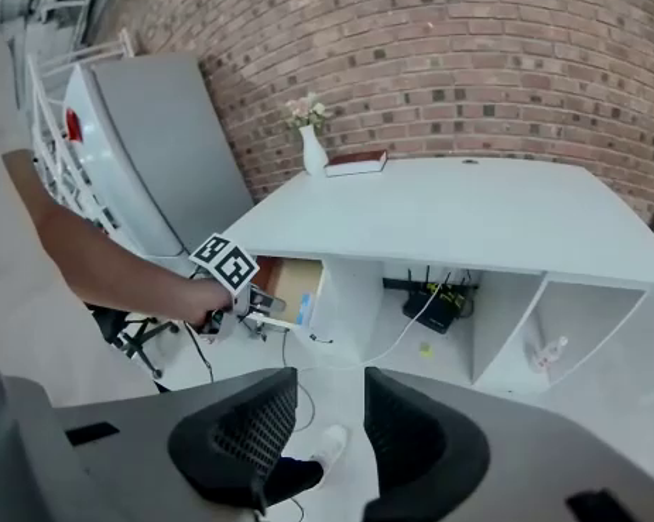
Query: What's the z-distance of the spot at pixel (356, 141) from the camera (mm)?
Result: 861 millimetres
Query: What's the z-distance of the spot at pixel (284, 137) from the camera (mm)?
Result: 961 millimetres
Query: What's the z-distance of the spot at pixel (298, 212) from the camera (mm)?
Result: 669 millimetres
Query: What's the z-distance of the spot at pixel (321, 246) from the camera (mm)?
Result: 500 millimetres
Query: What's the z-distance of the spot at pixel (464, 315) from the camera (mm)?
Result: 1028 millimetres
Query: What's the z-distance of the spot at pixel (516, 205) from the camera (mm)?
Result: 429 millimetres
